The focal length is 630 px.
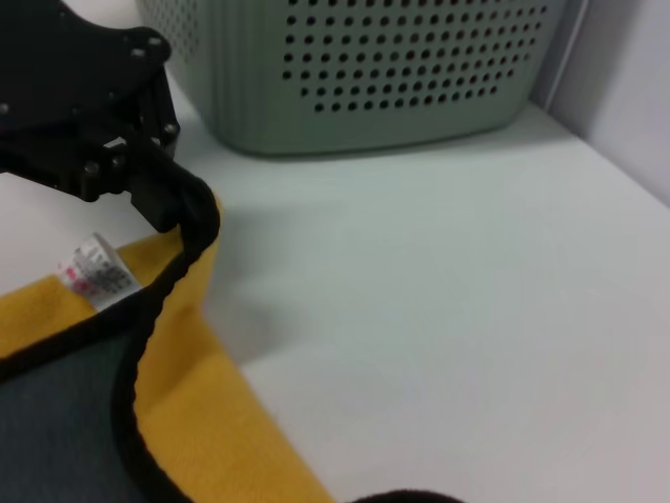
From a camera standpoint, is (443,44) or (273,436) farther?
(443,44)

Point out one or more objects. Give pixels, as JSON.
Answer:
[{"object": "storage box", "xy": [368, 73]}]

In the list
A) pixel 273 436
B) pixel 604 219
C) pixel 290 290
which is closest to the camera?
pixel 273 436

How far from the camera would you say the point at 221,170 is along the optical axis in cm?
45.0

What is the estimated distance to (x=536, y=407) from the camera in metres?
0.322

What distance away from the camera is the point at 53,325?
1.031 feet

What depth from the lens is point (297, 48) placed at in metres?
0.396

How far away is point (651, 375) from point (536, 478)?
10.8 centimetres

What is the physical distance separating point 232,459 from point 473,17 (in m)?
0.325

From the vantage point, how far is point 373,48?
42.1 cm

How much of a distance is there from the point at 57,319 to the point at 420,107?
29.5cm

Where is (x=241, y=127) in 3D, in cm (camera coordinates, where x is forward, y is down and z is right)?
(44.9, -8.7, -6.6)

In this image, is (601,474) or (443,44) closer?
(601,474)

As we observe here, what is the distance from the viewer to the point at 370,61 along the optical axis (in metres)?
0.428

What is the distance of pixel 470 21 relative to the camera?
0.434m

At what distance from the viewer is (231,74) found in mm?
416

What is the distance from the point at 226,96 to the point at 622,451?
0.318 metres

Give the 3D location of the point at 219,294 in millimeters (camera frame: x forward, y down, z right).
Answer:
(354, 24, -64)
